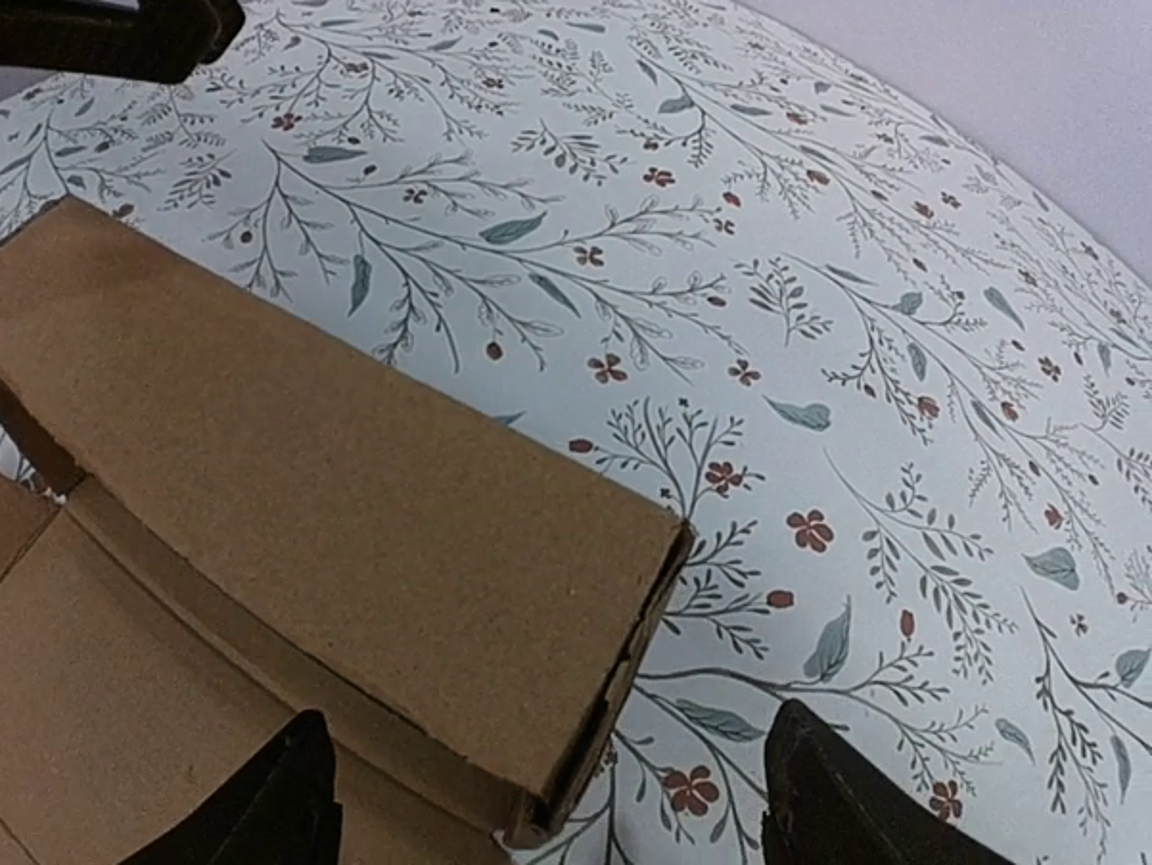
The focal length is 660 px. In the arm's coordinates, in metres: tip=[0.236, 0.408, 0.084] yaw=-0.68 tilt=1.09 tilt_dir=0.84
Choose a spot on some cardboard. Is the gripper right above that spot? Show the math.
Cardboard: at (294, 530)
Where the gripper would land: (549, 743)
Offset right in the picture: about -0.039 m
Offset up in the picture: about 0.028 m
Picture right, in the arm's axes = (cos(yaw), sin(yaw)) = (cos(-0.68), sin(-0.68)) = (0.778, -0.629)
Picture up, in the arm's axes = (-sin(yaw), cos(yaw)) = (0.629, 0.778)
Move = offset right * picture right + offset up * picture up = -0.039 * (0.778, -0.629) + 0.028 * (0.629, 0.778) = (-0.013, 0.046) m
Goal = tip + move = (0.236, 0.408) + (-0.013, 0.046) = (0.223, 0.454) m
Length of the move = sqrt((-0.013)^2 + 0.046^2) = 0.048 m
Lined up (within 0.02 m)? 0.048 >= 0.02, so no
